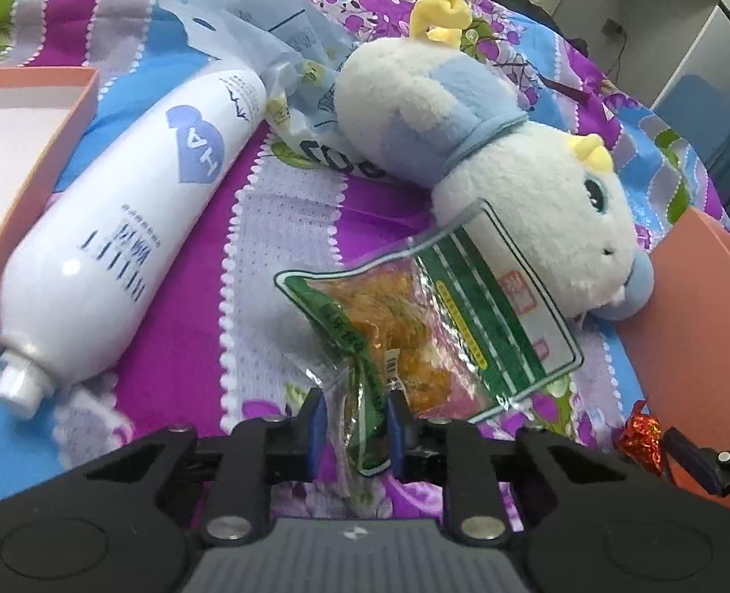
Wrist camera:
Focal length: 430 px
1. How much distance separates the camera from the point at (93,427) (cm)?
12.1 cm
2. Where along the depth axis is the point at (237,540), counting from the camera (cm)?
5.6 cm
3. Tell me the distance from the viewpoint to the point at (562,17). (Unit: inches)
58.8 in
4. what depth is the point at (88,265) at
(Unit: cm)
12.2 cm
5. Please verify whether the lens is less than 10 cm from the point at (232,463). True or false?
True
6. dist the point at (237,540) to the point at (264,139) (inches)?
10.7 in
